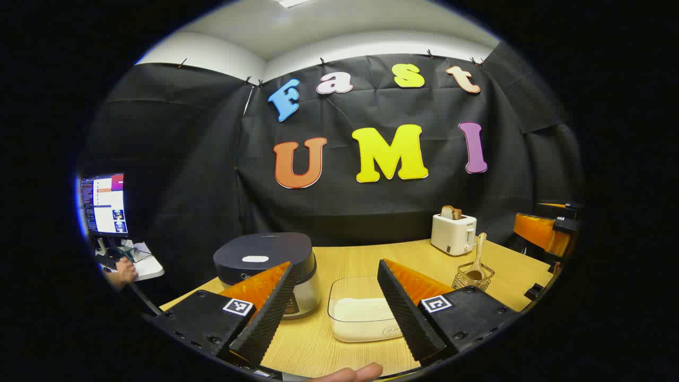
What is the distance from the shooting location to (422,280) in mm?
94

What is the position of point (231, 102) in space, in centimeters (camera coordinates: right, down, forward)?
(-74.0, -70.7, 81.8)

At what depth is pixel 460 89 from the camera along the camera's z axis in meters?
0.557

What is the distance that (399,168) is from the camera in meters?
0.700

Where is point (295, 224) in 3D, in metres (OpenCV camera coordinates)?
(-0.223, 0.187, 0.830)

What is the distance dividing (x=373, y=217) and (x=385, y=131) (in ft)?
1.482

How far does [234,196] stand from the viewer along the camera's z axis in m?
0.892

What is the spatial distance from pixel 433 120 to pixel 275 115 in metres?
0.909

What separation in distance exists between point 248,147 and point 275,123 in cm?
23.5

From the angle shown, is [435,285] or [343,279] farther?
[343,279]

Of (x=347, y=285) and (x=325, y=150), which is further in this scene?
(x=325, y=150)

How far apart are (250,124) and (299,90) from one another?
41.0 cm

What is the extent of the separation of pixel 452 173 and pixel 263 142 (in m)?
1.026

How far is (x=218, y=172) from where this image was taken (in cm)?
80.3

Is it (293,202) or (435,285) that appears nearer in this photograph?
(435,285)

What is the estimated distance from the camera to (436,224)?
607mm

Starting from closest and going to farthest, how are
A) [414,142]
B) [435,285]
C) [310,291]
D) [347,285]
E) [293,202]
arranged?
[435,285], [310,291], [347,285], [414,142], [293,202]

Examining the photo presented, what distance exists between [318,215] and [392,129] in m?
0.573

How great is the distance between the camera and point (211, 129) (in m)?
0.733

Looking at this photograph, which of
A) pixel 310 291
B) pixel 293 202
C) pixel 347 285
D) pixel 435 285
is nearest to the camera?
pixel 435 285

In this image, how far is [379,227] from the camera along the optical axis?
0.743m

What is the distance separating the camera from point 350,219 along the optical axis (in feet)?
2.499

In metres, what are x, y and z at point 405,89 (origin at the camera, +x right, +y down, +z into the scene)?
(0.343, -0.600, 0.658)
